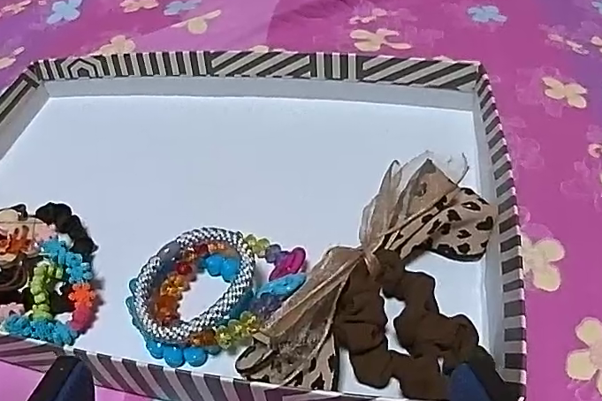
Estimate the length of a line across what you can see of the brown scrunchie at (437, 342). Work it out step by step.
Actual size: about 4.6 cm
Opposite edges: (353, 374), (436, 301)
Size in the image = sqrt((436 - 353)^2 + (374 - 301)^2) = 111 px
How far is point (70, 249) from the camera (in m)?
0.274
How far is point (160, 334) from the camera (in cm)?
22.8
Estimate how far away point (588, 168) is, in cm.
29.3
